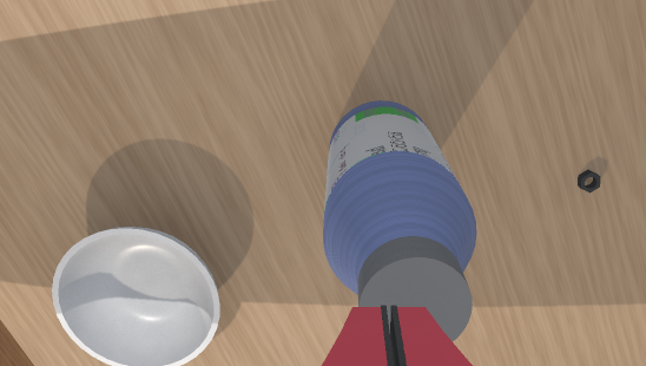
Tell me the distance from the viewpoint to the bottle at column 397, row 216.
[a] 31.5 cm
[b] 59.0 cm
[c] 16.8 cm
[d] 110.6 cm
c
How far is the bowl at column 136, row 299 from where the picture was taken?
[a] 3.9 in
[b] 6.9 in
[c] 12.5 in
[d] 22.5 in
c
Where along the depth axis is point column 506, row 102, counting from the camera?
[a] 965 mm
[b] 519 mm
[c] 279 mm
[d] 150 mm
c
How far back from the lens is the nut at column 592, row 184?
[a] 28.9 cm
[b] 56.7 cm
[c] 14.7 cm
a
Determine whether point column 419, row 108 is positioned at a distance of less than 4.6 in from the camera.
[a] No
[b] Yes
a
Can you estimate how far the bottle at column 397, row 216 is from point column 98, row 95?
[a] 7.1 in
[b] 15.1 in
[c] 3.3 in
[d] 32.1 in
a
